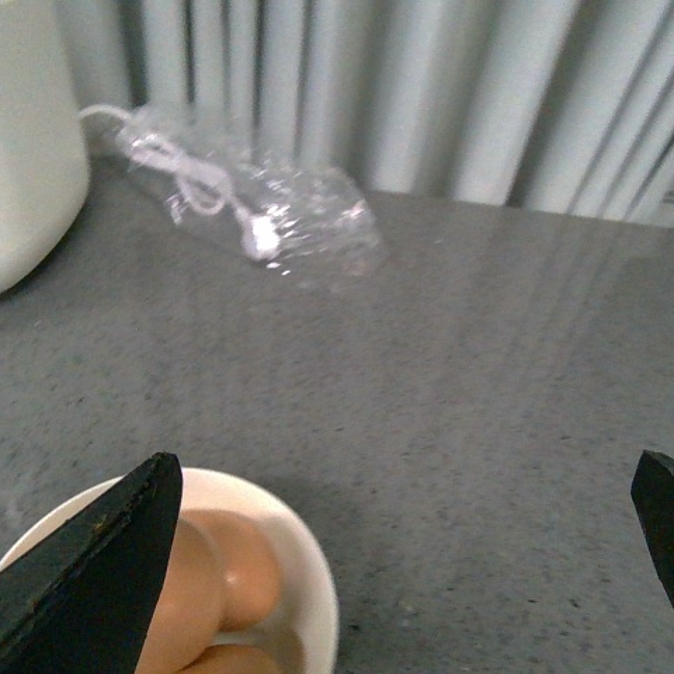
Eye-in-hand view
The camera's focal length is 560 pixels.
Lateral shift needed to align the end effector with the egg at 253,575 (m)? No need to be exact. 0.04 meters left to line up with the egg at 253,575.
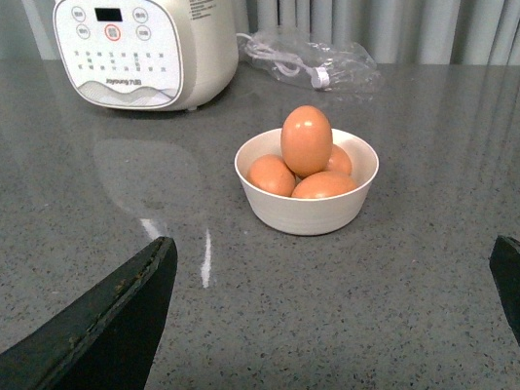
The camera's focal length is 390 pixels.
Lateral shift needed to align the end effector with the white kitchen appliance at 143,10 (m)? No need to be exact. 0.17 meters left to line up with the white kitchen appliance at 143,10.
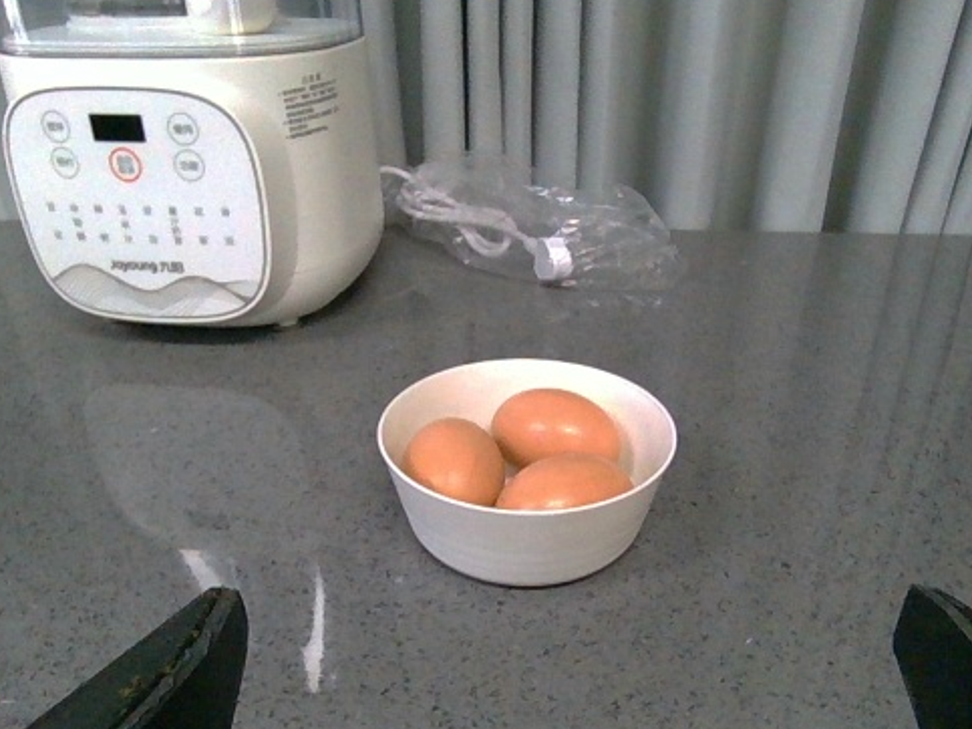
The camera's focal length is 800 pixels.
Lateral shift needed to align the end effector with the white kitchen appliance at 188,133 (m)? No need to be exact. 0.17 meters left to line up with the white kitchen appliance at 188,133.
